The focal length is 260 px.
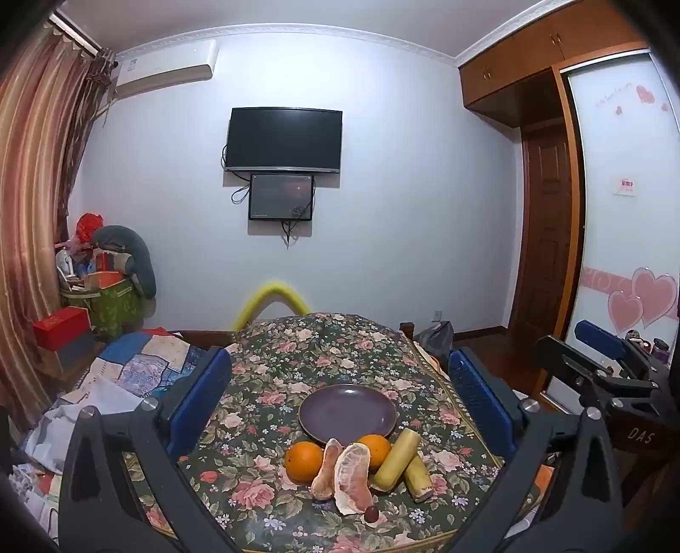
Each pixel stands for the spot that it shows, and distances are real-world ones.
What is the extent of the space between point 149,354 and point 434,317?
1.966 meters

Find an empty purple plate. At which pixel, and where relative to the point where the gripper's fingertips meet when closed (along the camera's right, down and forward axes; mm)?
[347, 411], offset (13, 253, 364)

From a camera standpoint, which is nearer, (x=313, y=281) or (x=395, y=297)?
(x=313, y=281)

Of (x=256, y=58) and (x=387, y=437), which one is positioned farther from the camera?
(x=256, y=58)

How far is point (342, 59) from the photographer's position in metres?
1.461

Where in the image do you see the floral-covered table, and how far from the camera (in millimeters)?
(298,362), 706 millimeters

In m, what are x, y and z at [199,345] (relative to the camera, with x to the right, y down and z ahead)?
(-0.631, 0.317, 1.022)

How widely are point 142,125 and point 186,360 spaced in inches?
65.95

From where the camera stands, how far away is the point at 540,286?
178.6cm

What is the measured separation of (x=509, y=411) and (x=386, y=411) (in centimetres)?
48.4

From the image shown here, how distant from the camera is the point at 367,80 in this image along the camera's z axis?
1.534 meters

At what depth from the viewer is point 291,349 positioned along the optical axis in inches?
30.88

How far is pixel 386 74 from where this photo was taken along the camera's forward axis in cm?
154.8

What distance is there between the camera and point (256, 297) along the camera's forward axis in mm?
1652

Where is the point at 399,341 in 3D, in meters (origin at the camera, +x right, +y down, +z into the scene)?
(0.204, 0.232, 0.871)

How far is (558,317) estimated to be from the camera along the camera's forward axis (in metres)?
1.050

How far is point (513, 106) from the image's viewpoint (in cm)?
143.3

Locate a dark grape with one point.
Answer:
[372, 514]

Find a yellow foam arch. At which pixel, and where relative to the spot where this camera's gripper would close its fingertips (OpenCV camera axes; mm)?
(274,289), offset (-433, 61, 1539)

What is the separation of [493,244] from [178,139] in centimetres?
262.8
